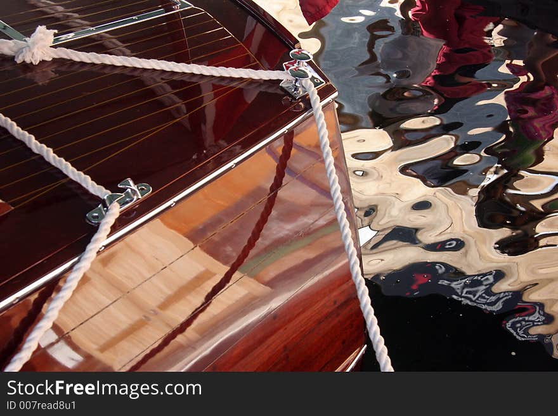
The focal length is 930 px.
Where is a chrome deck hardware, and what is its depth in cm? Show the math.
Pixel: (120, 199)
Endpoints: (86, 220), (146, 183)
Size in pixels = √((146 - 86)² + (220 - 183)²) = 70 px
True size ≈ 11.6 cm
Depth = focal length · true size / size in pixels = 930 · 11.6 / 70 = 154.1 cm
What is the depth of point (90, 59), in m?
1.776
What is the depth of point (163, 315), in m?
1.562
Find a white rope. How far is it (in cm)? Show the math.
Pixel: (348, 234)
Endpoints: (307, 80), (383, 368)
Size in pixels = √((383 - 307)² + (368 - 80)²) = 298 px
True size ≈ 53.3 cm
Depth = focal length · true size / size in pixels = 930 · 53.3 / 298 = 166.3 cm
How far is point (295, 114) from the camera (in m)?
1.761
